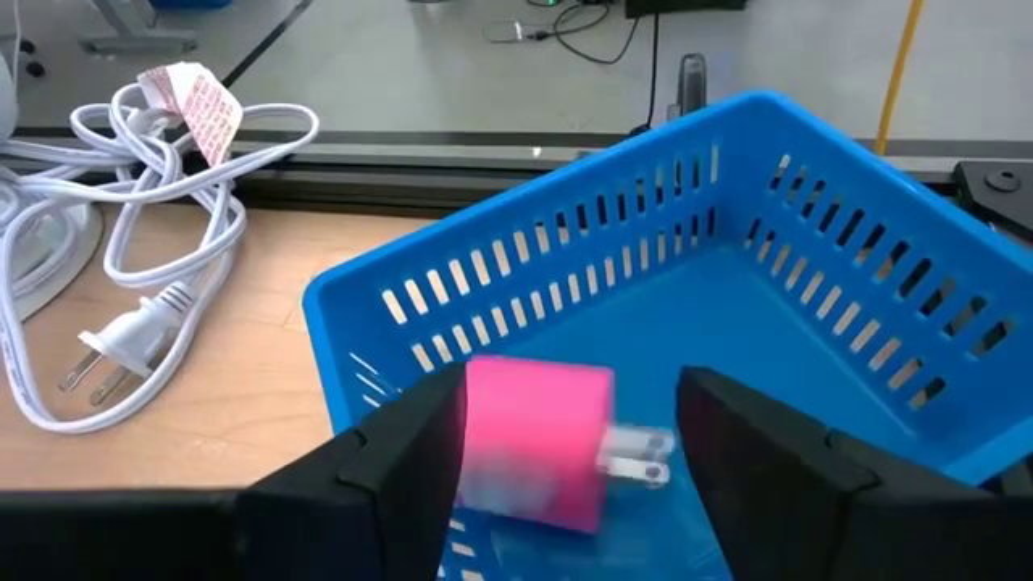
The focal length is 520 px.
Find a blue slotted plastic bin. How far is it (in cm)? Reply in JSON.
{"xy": [840, 323], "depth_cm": 16.6}
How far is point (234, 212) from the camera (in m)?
0.239
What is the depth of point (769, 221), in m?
0.174
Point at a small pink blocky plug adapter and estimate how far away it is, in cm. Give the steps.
Location: (538, 443)
Edge pixels: (557, 527), (573, 364)
Span in pixels = √((573 − 557)² + (527 − 364)²) = 164 px
True span ≈ 4.1 cm
Distance from the camera = focal length × true span ÷ span in pixels = 520 × 4.1 ÷ 164 = 13.0 cm
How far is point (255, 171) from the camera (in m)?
0.247
